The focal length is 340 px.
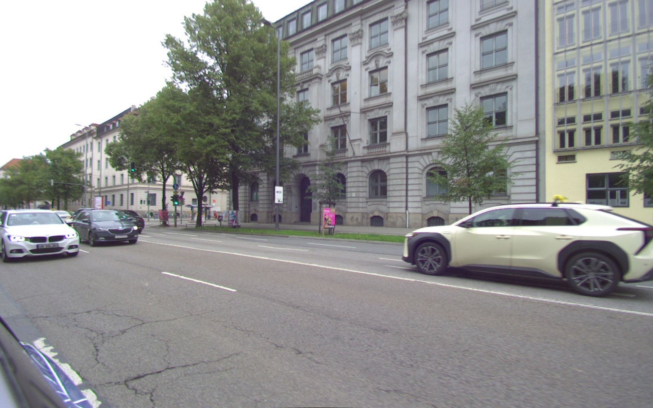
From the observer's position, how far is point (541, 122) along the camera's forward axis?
21488 mm

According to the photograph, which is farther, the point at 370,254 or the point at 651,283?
the point at 370,254

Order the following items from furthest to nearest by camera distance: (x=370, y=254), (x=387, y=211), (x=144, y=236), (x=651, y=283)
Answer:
(x=387, y=211) → (x=144, y=236) → (x=370, y=254) → (x=651, y=283)

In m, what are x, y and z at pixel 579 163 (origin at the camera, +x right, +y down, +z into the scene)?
(15.17, -2.29, 20.00)

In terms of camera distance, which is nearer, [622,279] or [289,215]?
[622,279]

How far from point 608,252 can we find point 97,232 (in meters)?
16.5

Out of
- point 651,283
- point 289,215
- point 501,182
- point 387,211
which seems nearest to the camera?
point 651,283

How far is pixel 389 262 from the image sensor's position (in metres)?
10.4

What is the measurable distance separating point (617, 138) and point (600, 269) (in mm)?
18568

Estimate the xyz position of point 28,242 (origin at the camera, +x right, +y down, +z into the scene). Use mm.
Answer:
(-9074, 1200, 10512)

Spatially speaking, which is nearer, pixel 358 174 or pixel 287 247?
pixel 287 247

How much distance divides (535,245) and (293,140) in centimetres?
2553

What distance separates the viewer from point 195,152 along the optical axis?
2756 cm

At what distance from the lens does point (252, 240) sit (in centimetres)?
2228

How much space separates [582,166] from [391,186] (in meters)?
12.5

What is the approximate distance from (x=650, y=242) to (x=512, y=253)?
1926 millimetres

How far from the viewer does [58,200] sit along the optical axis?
62014mm

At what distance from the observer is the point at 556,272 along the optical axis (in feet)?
19.6

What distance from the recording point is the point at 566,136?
20.2m

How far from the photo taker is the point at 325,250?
1538 centimetres

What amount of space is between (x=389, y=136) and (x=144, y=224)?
19.4 metres

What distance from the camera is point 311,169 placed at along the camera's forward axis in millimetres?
33306

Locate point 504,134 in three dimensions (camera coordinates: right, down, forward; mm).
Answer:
(12339, -4507, 22836)
